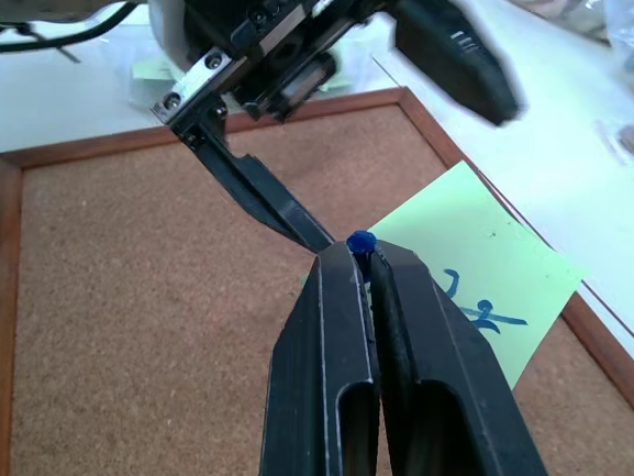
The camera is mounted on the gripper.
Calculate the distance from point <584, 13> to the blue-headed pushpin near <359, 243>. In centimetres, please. 48.1
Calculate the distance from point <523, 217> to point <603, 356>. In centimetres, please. 9.7
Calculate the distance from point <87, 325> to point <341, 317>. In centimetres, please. 18.2
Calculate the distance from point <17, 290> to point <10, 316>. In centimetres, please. 1.5
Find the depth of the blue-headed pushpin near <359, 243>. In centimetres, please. 9.7
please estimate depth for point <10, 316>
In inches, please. 8.1
